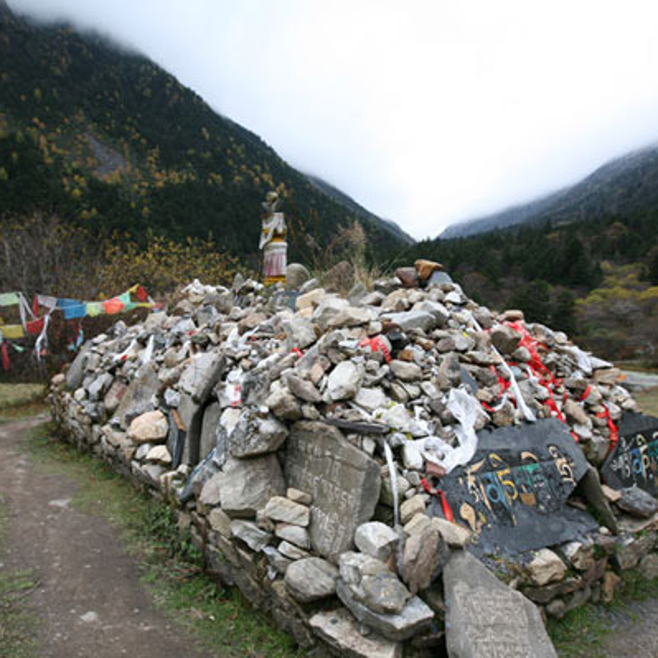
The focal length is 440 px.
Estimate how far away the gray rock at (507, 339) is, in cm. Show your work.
Opposite edges: (490, 339), (520, 339)
Physical span ≈ 27.9 cm
Span in the image = 520 - 490 = 30 px
Distance from the camera = focal length × physical span / span in the image = 440 × 27.9 / 30 = 409.2 cm
